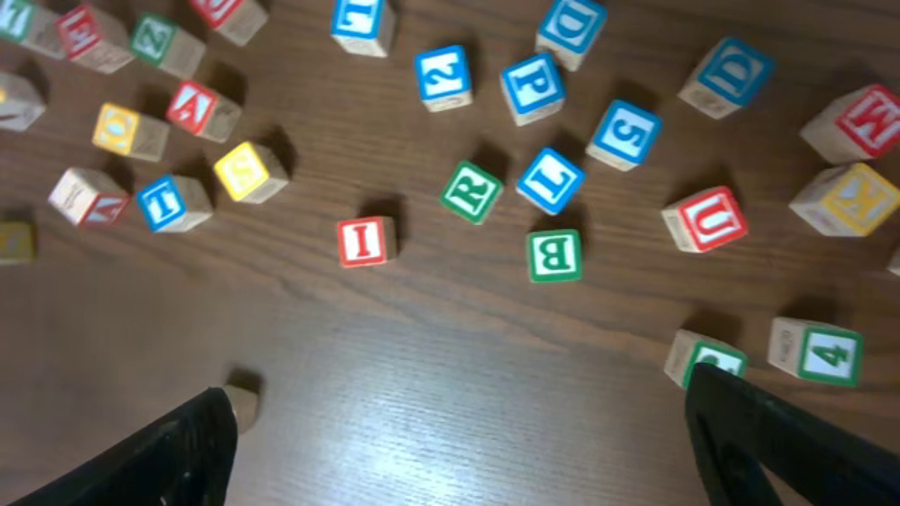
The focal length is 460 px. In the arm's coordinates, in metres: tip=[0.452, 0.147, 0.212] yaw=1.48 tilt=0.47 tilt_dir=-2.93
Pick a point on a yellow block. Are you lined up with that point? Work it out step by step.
Yellow block: pixel (861, 201)
Where the gripper would land: (493, 307)
Gap right in the image: about 0.202 m
Gap up in the image: about 0.067 m
Image right, in the arm's axes = (cos(yaw), sin(yaw)) = (cos(1.48), sin(1.48)) = (0.091, 0.996)
Image up, in the arm's axes = (-sin(yaw), cos(yaw)) = (-0.996, 0.091)
Move = gap right * image right + gap up * image up = 0.202 * (0.091, 0.996) + 0.067 * (-0.996, 0.091) = (-0.048, 0.207) m
Target = tip + move = (0.452, 0.147) + (-0.048, 0.207) = (0.404, 0.354) m
Distance to move = sqrt((-0.048)^2 + 0.207^2) = 0.212 m
Lined up (within 0.02 m)? 0.212 >= 0.02, so no
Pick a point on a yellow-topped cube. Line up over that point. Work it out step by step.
Yellow-topped cube: pixel (251, 173)
Where the gripper would land: (493, 307)
Gap right in the image: about -0.159 m
Gap up in the image: about 0.088 m
Image right, in the arm's axes = (cos(yaw), sin(yaw)) = (cos(1.48), sin(1.48)) = (0.091, 0.996)
Image up, in the arm's axes = (-sin(yaw), cos(yaw)) = (-0.996, 0.091)
Move = gap right * image right + gap up * image up = -0.159 * (0.091, 0.996) + 0.088 * (-0.996, 0.091) = (-0.102, -0.150) m
Target = tip + move = (0.452, 0.147) + (-0.102, -0.150) = (0.350, -0.003) m
Distance to move = sqrt((-0.102)^2 + (-0.150)^2) = 0.181 m
Lined up already (within 0.02 m)? 0.181 >= 0.02, so no
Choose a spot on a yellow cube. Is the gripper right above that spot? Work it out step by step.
Yellow cube: pixel (130, 132)
Where the gripper would land: (493, 307)
Gap right in the image: about -0.251 m
Gap up in the image: about 0.118 m
Image right, in the arm's axes = (cos(yaw), sin(yaw)) = (cos(1.48), sin(1.48)) = (0.091, 0.996)
Image up, in the arm's axes = (-sin(yaw), cos(yaw)) = (-0.996, 0.091)
Move = gap right * image right + gap up * image up = -0.251 * (0.091, 0.996) + 0.118 * (-0.996, 0.091) = (-0.140, -0.239) m
Target = tip + move = (0.452, 0.147) + (-0.140, -0.239) = (0.312, -0.092) m
Distance to move = sqrt((-0.140)^2 + (-0.239)^2) = 0.277 m
Lined up (within 0.02 m)? 0.277 >= 0.02, so no
